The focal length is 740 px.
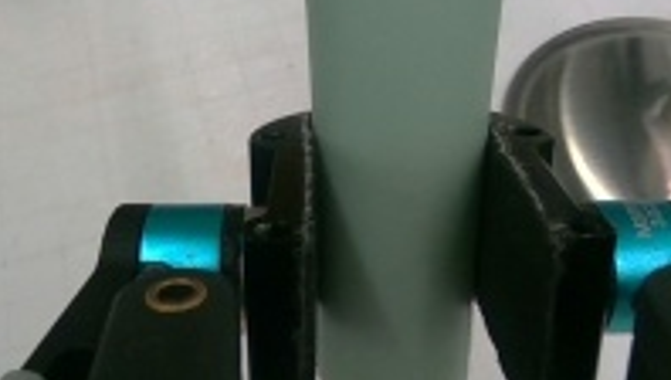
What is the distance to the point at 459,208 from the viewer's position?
0.087 meters

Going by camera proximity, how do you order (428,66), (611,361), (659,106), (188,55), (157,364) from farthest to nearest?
(188,55), (659,106), (611,361), (428,66), (157,364)

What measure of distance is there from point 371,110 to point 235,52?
0.298m

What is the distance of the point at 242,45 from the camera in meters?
0.368

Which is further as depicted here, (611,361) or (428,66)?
(611,361)

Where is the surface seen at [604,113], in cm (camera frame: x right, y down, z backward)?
(12.1, -3.5, -33.3)

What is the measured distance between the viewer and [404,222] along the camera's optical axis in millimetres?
84

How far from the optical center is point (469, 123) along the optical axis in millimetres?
84

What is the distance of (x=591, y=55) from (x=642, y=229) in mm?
297

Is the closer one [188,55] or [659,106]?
[659,106]

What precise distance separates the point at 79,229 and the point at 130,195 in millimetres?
26

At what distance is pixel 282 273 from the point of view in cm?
7.2

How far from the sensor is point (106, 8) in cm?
38.4

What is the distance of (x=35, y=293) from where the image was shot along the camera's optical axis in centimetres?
30.0

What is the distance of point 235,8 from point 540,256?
0.333 meters

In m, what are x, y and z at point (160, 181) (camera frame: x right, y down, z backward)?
(-0.078, -0.004, -0.327)

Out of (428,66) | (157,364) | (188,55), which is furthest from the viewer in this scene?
(188,55)

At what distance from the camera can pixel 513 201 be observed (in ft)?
0.270

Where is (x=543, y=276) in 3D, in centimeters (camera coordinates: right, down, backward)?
(2.0, 0.8, -7.3)

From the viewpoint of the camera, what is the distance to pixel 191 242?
0.250ft

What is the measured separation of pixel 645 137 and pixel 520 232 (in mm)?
272

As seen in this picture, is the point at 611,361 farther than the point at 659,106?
No

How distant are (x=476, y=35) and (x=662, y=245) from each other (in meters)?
0.029
